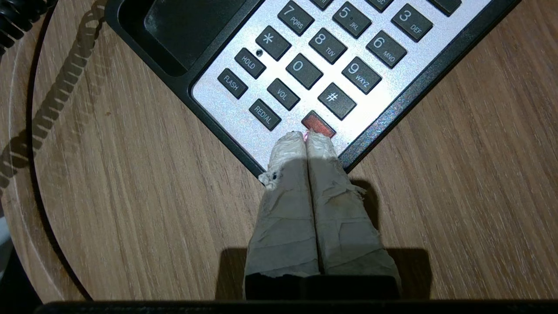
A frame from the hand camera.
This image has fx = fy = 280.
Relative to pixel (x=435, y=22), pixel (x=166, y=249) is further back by 49 mm.
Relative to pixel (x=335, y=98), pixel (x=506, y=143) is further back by 28 mm.
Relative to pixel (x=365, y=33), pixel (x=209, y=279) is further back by 40 mm.
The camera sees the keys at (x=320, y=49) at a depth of 125 mm.
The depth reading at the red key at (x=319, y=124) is 125 mm.
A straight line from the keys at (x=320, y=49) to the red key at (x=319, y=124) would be 33 mm long.
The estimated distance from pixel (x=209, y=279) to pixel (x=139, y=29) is 145 mm.
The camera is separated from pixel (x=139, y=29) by 153 mm.
